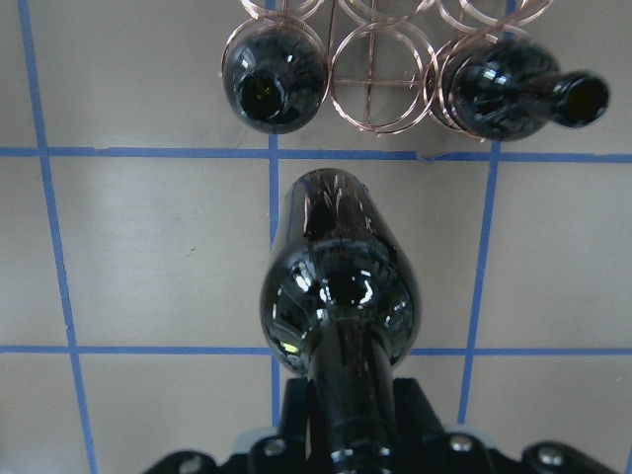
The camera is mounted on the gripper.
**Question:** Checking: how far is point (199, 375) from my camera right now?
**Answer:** 56.7 cm

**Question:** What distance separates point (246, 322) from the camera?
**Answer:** 54.7 cm

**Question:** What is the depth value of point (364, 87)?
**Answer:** 47.0 cm

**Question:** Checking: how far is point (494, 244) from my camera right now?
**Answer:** 52.2 cm

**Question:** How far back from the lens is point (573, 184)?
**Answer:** 50.3 cm

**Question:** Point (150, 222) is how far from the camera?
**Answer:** 51.0 cm

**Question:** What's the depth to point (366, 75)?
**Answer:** 46.6 cm

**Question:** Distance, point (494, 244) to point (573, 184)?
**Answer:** 10.6 cm

